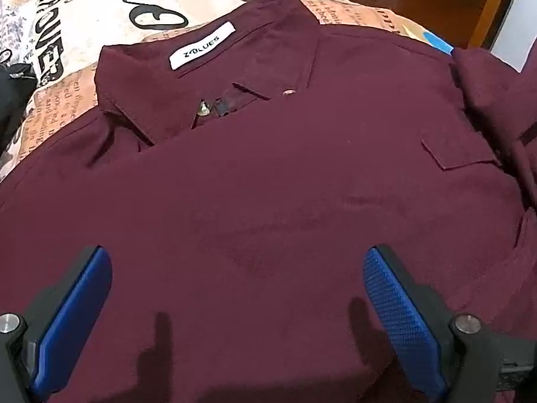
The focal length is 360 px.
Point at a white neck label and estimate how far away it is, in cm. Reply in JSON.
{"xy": [208, 43], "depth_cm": 30.5}
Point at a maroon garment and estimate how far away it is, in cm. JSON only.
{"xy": [235, 377], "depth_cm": 14.1}
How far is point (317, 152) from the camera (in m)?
0.21
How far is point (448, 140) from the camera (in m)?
0.21
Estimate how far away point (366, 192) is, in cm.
18.6
